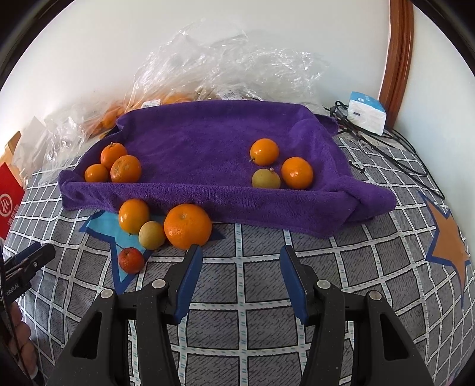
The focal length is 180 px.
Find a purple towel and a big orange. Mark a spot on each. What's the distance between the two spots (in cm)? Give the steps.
Purple towel: pixel (208, 139), depth ≈ 24.9 cm
Big orange: pixel (188, 226), depth ≈ 13.5 cm
Gap across the image ≈ 10.7 cm
Depth gap = 24.9 − 13.5 = 11.4 cm
Distance = √(gap across the image² + depth gap²) = √(10.7² + 11.4²) = 15.6 cm
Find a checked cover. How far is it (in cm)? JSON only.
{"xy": [261, 330], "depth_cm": 10.6}
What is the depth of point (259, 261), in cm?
14.2
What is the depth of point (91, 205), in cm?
17.1
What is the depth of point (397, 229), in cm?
14.0
